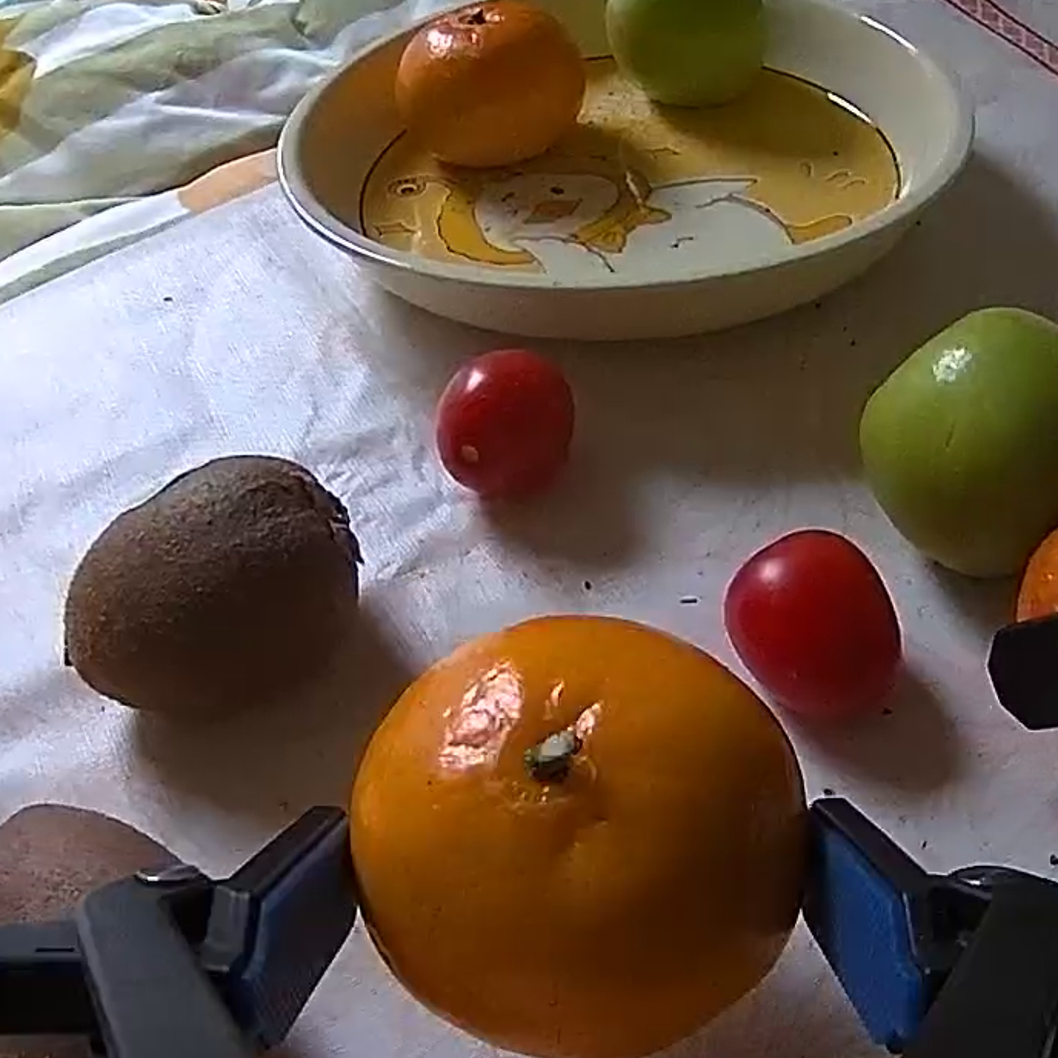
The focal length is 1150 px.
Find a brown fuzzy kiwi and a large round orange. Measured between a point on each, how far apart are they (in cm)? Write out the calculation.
Brown fuzzy kiwi: at (217, 592), depth ~ 20.6 cm
Large round orange: at (577, 808), depth ~ 12.6 cm
Offset in the image plane ~ 7.1 cm
Depth offset = 20.6 - 12.6 = 8.0 cm
Straight-line distance = sqrt(offset in the image plane**2 + depth offset**2) = sqrt(7.1**2 + 8.0**2) = 10.7 cm
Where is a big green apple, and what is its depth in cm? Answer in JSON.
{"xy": [995, 434], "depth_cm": 20.5}
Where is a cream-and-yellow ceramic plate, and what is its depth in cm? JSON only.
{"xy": [662, 219], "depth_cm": 31.8}
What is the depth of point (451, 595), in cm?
24.2
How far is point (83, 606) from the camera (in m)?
0.21
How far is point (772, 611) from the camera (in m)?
0.21
